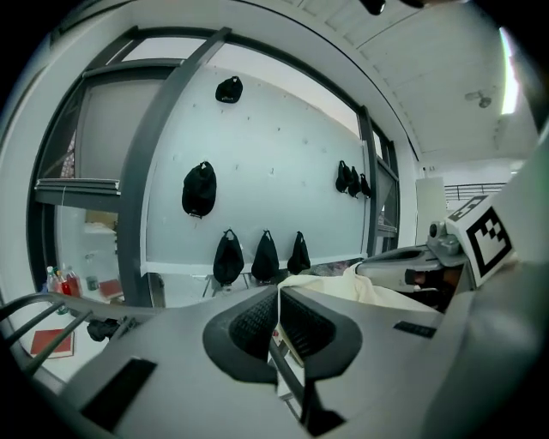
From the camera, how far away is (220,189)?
571 millimetres

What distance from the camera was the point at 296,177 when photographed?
0.752m

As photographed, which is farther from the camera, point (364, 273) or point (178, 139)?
point (178, 139)

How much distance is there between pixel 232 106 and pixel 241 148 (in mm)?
280

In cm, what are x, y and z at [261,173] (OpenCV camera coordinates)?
(-7.7, -25.1, 65.7)

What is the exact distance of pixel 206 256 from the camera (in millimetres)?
550

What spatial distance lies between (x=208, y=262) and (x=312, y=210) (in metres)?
0.665

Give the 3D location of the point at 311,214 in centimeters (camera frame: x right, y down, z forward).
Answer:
(23.0, -4.0, 81.0)

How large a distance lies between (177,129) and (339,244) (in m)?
1.257

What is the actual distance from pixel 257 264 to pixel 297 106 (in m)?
1.083

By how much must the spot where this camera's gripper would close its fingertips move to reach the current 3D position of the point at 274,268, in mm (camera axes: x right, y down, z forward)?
(-13, 191, 528)

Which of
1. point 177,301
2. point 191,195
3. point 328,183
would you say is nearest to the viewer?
point 191,195

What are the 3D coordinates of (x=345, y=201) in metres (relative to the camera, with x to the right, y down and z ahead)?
(0.560, -0.155, 0.966)

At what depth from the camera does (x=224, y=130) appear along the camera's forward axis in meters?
0.560

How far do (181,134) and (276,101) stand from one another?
63.2 centimetres

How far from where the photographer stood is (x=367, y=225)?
108.7 centimetres

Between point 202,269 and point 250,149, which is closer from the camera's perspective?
point 202,269

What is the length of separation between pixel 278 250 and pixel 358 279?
0.586 m

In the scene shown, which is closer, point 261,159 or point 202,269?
point 202,269

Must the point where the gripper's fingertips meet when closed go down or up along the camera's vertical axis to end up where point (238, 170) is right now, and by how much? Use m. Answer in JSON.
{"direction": "up", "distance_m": 0.306}

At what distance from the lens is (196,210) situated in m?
0.504

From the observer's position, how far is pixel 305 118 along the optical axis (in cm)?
78.5

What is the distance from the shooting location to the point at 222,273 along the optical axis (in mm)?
537

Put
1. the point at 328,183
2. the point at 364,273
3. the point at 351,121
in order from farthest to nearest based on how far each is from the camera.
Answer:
1. the point at 351,121
2. the point at 328,183
3. the point at 364,273

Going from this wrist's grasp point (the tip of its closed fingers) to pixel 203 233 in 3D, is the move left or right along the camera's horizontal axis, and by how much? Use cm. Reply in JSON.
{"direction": "left", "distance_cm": 33.6}

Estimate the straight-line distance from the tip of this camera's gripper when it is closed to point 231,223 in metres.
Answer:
0.539

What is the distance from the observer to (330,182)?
2.905 ft
